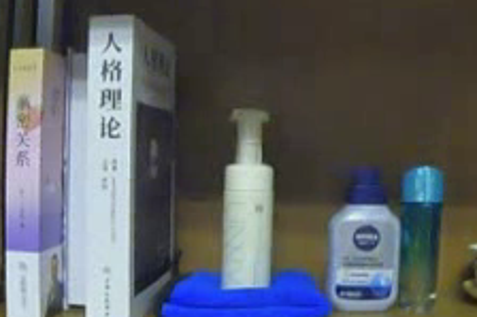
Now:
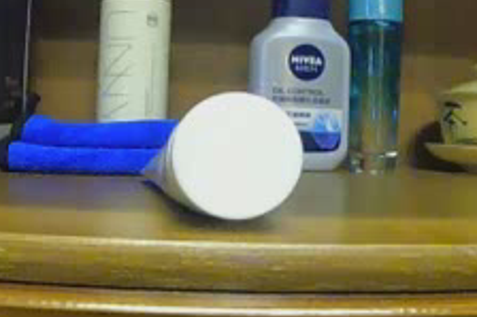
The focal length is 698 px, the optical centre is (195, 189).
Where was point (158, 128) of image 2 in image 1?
[257, 297]
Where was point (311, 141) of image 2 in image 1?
[369, 292]
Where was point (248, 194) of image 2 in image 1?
out of view
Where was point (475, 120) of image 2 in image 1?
out of view
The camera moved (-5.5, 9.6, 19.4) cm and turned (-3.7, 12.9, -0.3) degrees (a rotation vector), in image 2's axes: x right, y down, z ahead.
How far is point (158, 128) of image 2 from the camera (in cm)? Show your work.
Match in image 1: (257, 297)
Lens distortion: too large to triangulate
Estimated depth ≈ 36.6 cm
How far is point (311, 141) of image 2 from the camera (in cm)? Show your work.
Match in image 1: (369, 292)
Lens distortion: too large to triangulate
Estimated depth ≈ 42.0 cm
